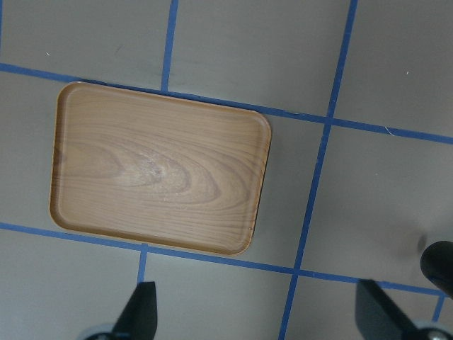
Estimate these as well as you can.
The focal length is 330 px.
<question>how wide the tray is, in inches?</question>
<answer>8.8</answer>
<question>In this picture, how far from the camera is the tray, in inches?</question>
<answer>19.3</answer>
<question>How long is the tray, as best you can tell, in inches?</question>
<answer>12.3</answer>
